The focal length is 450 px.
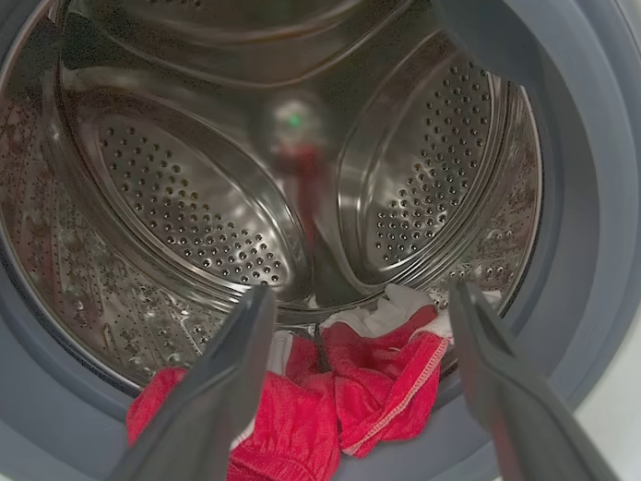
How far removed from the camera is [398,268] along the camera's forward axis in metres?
0.56

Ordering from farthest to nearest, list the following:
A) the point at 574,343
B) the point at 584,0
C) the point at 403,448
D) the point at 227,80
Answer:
the point at 227,80
the point at 403,448
the point at 574,343
the point at 584,0

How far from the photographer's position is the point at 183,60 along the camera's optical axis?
44.1 cm

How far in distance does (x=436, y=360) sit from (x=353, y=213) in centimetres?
27.5

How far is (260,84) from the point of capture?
0.45m

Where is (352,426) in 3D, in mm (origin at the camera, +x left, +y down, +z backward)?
(-20, 115, -279)

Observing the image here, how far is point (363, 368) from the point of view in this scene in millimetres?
333

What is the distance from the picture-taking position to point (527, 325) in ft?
0.77

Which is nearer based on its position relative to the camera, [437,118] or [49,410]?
[49,410]

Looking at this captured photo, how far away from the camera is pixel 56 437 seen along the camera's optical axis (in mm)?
234

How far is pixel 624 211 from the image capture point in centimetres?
16.5

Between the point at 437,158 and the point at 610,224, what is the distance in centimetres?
32.2

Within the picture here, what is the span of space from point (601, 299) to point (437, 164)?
0.32 m

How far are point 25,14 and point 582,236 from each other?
0.786 ft

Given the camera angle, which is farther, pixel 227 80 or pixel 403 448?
pixel 227 80

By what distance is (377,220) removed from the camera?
1.731ft

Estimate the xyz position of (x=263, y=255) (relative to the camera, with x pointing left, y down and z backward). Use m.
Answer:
(0.067, 0.018, -0.551)

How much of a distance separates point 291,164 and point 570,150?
1.202 ft

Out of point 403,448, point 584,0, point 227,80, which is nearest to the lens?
point 584,0

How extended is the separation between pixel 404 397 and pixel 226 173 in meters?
0.33

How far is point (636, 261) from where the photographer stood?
0.580 feet

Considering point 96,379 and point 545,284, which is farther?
point 96,379

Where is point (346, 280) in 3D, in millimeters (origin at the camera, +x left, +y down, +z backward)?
(-34, 50, -568)
